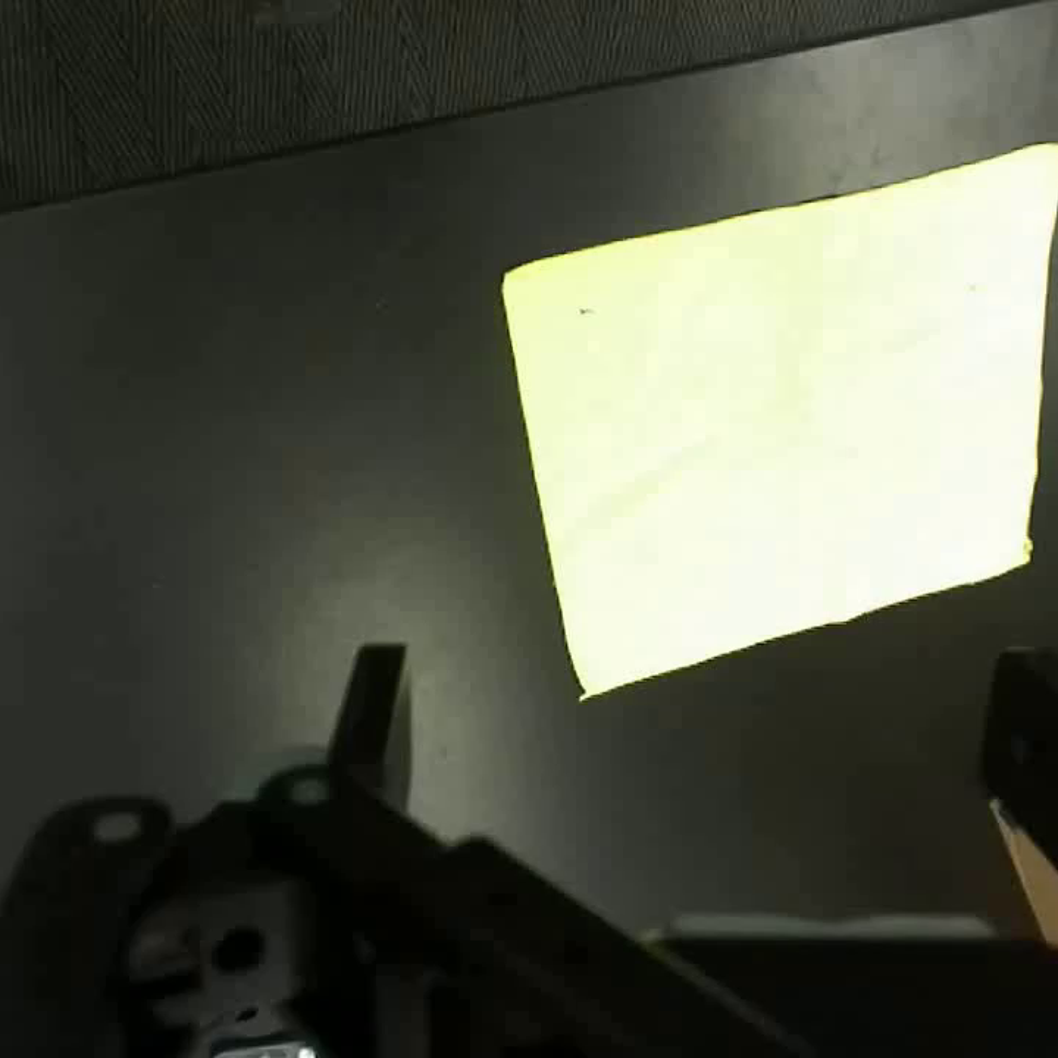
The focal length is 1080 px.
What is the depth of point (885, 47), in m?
0.60
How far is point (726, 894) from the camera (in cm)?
91.8
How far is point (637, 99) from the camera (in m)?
0.58
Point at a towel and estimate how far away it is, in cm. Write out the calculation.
Position in the image: (789, 426)
Endpoints: (535, 486), (1042, 369)
Apparent span = √((1042 - 535)² + (486 - 369)²) = 520 px
Actual span ≈ 36.1 cm
Distance from the camera = focal length × actual span / apparent span = 1080 × 36.1 / 520 = 75.0 cm
